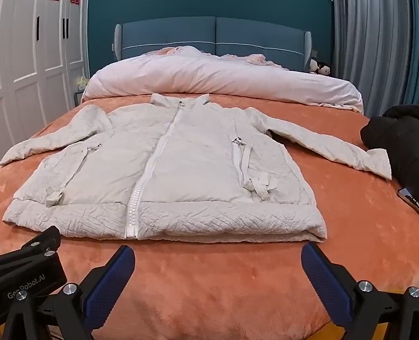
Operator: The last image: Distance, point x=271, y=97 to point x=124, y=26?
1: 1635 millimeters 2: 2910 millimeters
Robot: 1
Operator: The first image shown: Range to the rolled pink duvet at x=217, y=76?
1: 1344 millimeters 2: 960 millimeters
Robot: 2
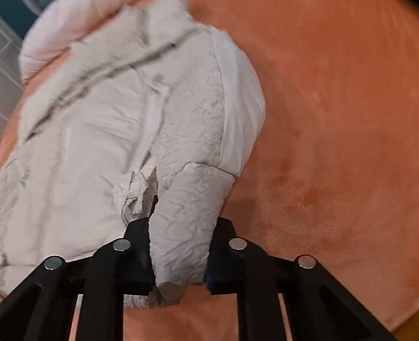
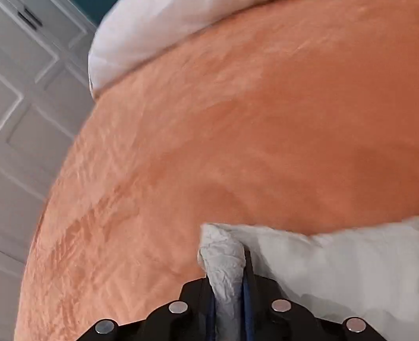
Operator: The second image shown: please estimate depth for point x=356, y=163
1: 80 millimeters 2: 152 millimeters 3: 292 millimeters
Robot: 2
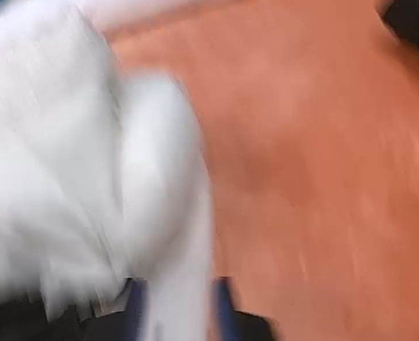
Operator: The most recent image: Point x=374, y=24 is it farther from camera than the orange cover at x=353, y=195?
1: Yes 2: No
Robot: 1
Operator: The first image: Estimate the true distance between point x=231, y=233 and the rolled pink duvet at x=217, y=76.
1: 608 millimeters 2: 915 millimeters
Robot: 2
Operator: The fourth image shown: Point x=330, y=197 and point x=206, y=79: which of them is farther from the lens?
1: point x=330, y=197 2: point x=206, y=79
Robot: 2
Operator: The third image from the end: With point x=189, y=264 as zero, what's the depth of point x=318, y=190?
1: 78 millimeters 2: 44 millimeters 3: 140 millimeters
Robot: 1
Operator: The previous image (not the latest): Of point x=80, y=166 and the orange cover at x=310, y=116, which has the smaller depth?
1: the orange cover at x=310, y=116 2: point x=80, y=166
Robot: 1
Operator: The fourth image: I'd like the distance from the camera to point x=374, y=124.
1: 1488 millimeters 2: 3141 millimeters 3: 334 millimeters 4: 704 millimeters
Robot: 3
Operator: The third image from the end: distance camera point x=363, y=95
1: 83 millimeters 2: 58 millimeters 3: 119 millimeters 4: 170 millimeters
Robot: 4
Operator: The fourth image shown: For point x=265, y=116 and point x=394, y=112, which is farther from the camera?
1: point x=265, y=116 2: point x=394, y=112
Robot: 1
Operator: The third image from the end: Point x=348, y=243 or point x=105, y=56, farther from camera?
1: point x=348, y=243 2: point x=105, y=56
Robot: 2
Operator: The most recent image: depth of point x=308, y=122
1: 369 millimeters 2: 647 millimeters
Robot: 1
